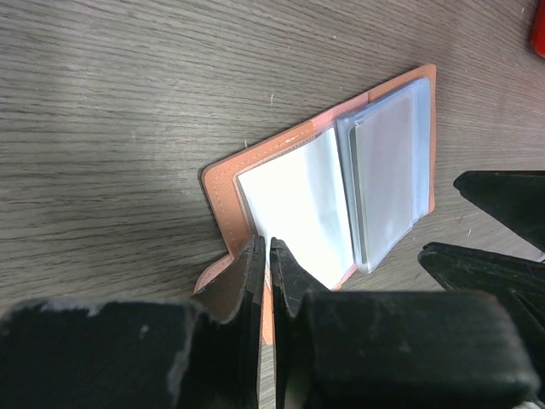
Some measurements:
1. What distance separates the surface at 408,70 from the camera (cm)?
19.4 cm.
2. How far does the surface at 244,106 lie from the point of view of this shot (cm)?
13.5 cm.
3. Say which is nearer to the lens: the surface at 416,178 or the surface at 484,143.
The surface at 416,178.
4. What's the 3D distance the surface at 408,70 to the surface at 350,287 (cm)?
13.9 cm.
5. What depth would a depth sensor at the camera report for the surface at 390,189 (cm)?
19.7 cm.
6. ok so the surface at 524,313 and the surface at 350,287, which one is further away from the camera in this shot
The surface at 350,287.
7. need distance the surface at 390,189 to the surface at 244,106
(Unit: cm)
10.6 cm.
